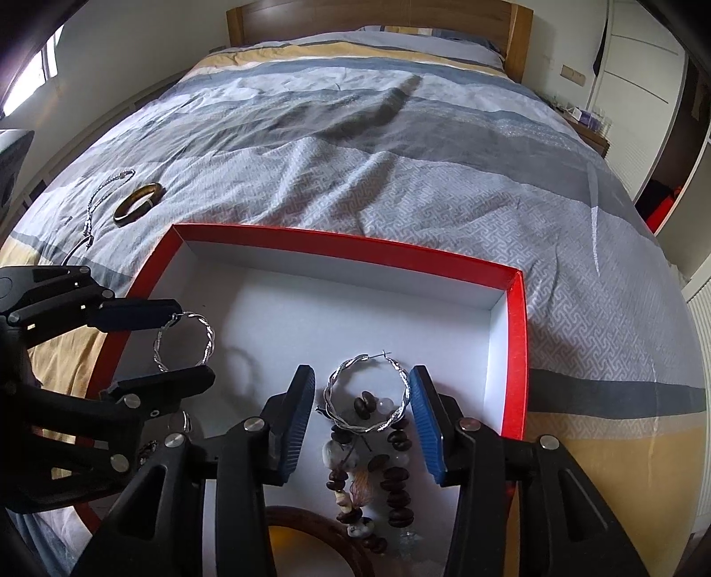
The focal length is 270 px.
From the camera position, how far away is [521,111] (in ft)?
1.207

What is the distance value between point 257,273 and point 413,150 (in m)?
0.185

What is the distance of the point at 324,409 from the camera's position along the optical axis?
116 millimetres

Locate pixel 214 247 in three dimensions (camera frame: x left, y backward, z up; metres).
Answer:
(0.091, -0.150, 0.034)

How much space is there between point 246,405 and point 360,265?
8.9cm

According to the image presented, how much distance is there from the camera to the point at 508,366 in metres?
0.101

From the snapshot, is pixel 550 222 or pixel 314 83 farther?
pixel 314 83

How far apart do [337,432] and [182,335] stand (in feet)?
0.358

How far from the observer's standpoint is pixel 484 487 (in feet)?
0.163

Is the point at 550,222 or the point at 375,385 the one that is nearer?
the point at 375,385

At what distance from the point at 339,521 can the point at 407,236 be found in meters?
0.159

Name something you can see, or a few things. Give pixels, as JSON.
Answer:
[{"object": "silver chain", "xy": [100, 199]}, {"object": "amber bangle", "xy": [310, 533]}, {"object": "wooden headboard", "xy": [378, 17]}, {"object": "twisted silver hoop earring", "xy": [184, 339]}, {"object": "brown bangle", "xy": [137, 202]}, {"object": "brown bead bracelet", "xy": [378, 470]}]

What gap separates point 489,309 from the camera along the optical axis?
5.16 inches

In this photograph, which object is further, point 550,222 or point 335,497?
point 550,222

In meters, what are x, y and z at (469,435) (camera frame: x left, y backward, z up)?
(-0.031, -0.069, -0.039)

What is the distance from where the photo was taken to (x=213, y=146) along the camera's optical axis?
0.270 meters

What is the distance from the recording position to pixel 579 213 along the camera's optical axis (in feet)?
0.604

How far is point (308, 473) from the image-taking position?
0.102 meters
